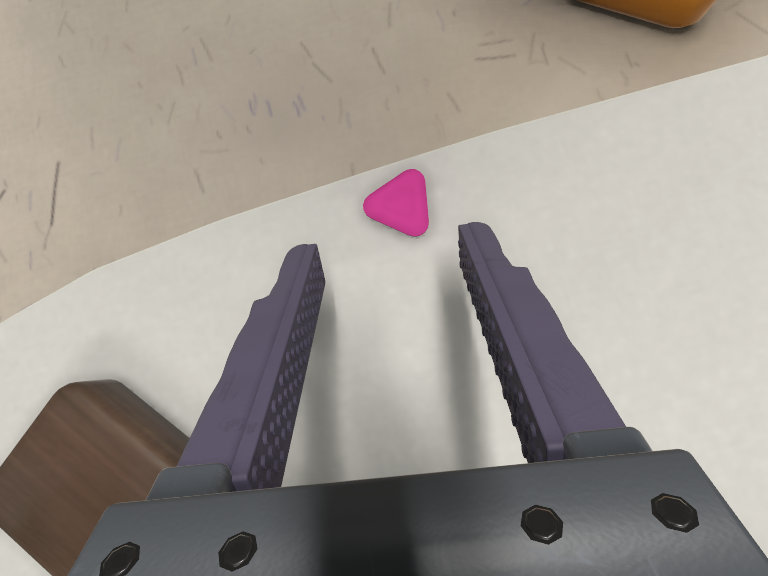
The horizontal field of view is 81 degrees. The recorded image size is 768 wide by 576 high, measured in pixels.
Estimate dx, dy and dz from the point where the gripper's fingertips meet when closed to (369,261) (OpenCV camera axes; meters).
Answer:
(-0.009, -0.001, 0.060)

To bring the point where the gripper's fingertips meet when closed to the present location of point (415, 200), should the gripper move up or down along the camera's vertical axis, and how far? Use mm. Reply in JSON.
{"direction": "up", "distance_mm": 31}

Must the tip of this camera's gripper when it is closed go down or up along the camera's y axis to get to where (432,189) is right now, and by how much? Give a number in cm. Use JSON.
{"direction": "up", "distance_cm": 3.7}

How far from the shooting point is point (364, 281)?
226mm

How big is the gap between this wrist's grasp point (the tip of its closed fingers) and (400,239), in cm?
6.1

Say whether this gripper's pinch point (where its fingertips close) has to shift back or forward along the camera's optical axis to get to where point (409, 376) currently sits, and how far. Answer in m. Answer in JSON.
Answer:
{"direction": "forward", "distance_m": 0.051}

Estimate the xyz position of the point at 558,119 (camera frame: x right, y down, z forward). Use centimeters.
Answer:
(8.8, -8.5, 22.9)

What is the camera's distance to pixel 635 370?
20.9 cm

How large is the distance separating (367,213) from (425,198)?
30 millimetres

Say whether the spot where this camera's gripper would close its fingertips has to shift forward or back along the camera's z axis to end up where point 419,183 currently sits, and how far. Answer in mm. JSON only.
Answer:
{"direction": "forward", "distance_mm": 57}

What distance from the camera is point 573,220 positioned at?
0.725 feet

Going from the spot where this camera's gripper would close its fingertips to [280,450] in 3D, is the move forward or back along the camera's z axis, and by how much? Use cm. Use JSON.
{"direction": "back", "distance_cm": 7.0}

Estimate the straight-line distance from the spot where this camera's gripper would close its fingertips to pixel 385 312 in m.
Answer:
0.06

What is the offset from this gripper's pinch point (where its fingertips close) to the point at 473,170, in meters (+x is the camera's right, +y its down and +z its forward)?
(0.043, -0.047, 0.061)

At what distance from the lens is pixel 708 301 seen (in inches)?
8.29

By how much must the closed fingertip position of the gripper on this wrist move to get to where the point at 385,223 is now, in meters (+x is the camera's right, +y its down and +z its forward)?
(-0.001, -0.020, 0.058)

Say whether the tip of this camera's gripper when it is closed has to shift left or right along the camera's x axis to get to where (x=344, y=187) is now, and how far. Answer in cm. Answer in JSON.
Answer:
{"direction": "left", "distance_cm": 2.3}

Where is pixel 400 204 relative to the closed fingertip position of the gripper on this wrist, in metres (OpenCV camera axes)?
(0.006, -0.029, 0.057)

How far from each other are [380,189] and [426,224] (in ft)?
0.10

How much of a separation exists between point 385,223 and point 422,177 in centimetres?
3.0
